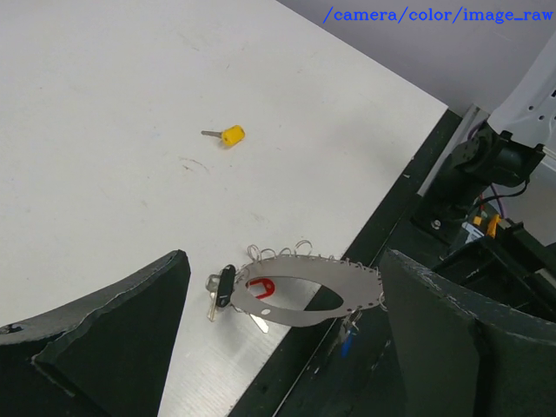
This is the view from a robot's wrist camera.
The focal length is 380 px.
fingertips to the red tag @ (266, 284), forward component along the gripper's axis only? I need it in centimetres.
13.0 cm

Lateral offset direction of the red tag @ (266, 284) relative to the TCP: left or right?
left

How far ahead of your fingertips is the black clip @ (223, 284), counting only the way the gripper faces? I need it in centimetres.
11.5 cm

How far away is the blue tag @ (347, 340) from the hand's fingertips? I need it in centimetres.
30.6 cm

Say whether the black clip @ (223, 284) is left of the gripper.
yes

